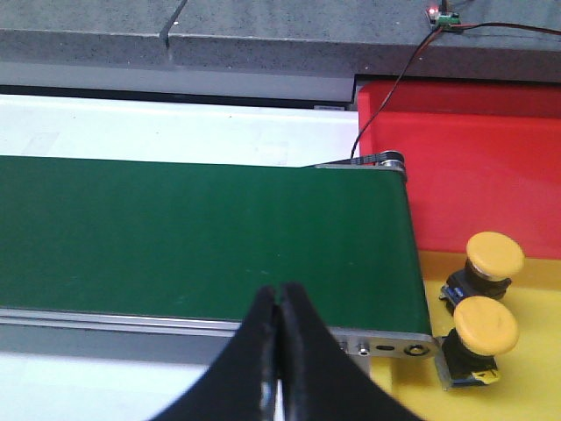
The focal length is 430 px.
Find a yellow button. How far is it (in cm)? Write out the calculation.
Pixel: (486, 324)
Edges: (479, 296), (493, 355)
Size in the image = sqrt((493 - 479)^2 + (355 - 296)^2) = 61 px
Physical size ≈ 3.7 cm
Depth = focal length * physical size / size in the image = 430 * 3.7 / 61 = 26.1 cm
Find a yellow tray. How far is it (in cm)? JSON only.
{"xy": [527, 394], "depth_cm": 30.8}
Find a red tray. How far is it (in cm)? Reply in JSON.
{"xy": [479, 144], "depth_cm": 49.4}
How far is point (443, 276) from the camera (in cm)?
37.2
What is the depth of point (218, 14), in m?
0.520
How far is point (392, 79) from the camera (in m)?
0.509
